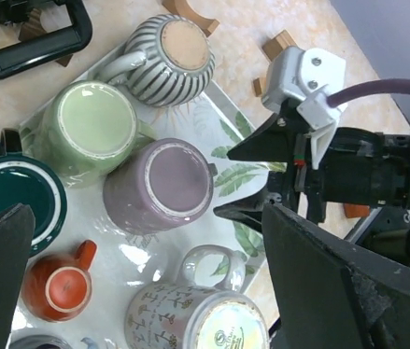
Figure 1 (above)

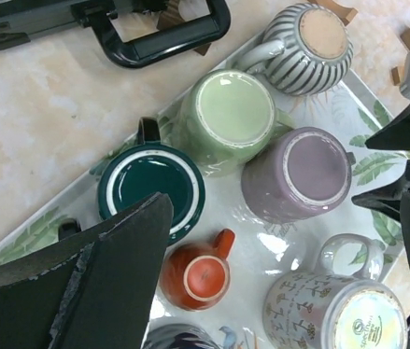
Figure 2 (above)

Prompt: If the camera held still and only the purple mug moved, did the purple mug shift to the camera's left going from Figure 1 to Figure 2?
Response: no

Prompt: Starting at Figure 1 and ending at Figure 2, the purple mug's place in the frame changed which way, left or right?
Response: right

